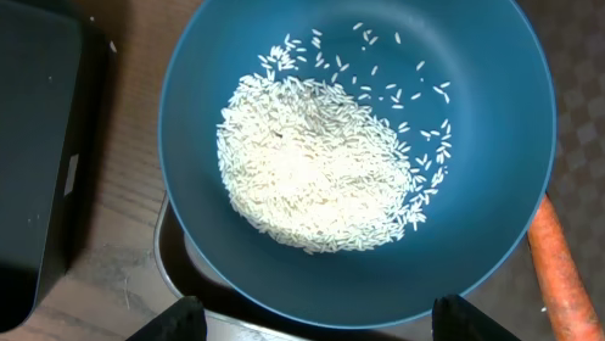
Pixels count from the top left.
estimated depth of the spot at <597, 18> (metres): 0.237
more distant: the spot at <192, 67> or the spot at <576, 322>: spot at <576, 322>
estimated depth of the spot at <116, 24> (metres): 0.236
the spot at <543, 79> or the spot at <548, 51> nearer camera: spot at <543, 79>
point-to-point distance the spot at <116, 24>–the spot at <597, 18> (metres): 0.292
distance from the spot at <192, 67> to the spot at <399, 202> (metres): 0.144
